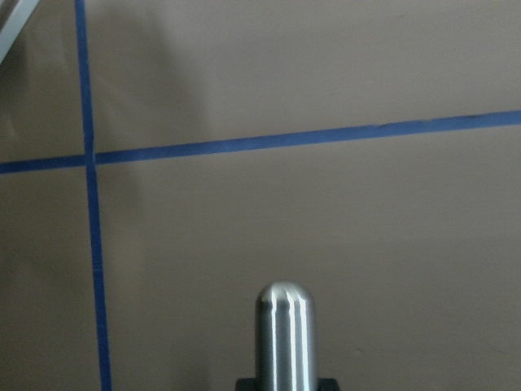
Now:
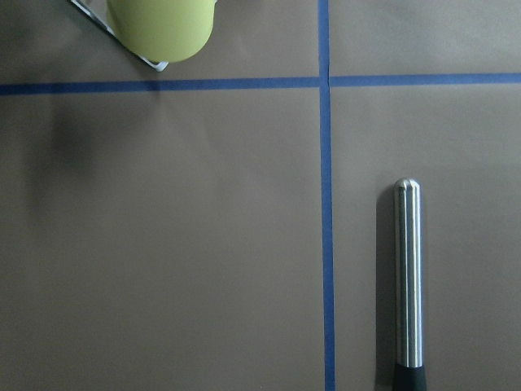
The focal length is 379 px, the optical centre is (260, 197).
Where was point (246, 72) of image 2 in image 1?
[15, 155]
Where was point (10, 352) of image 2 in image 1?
out of view
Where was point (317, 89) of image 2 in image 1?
[84, 167]
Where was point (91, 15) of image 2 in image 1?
out of view
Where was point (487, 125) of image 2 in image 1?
[274, 199]
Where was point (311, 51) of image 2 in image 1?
[76, 128]
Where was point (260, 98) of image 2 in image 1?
[29, 181]
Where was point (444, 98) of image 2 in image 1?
[220, 168]
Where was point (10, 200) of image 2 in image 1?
out of view
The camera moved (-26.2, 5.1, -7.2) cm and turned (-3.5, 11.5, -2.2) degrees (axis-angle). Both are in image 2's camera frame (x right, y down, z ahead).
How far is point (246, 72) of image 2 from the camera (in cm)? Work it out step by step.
Match in image 1: (15, 155)
Lens distortion: small
With the camera's turn undone = (15, 155) rotated by (3.5, -11.5, 2.2) degrees = (-112, 109)
Disparity in x = -112 − 246 = -358 px
Pixels from centre = -112 − 260 = -372 px
Depth = (focal length × move right − pixels from centre × move ahead) / disparity = (379 × (-26.2) − (-372) × (-7.2)) / (-358) = (-9929.8 − 2678.4) / (-358) = -12608.2 / (-358) = 35.2 cm
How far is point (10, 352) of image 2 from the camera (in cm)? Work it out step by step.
Match in image 1: out of view, so can't triangulate
Depth by eye ≈ 35.9 cm
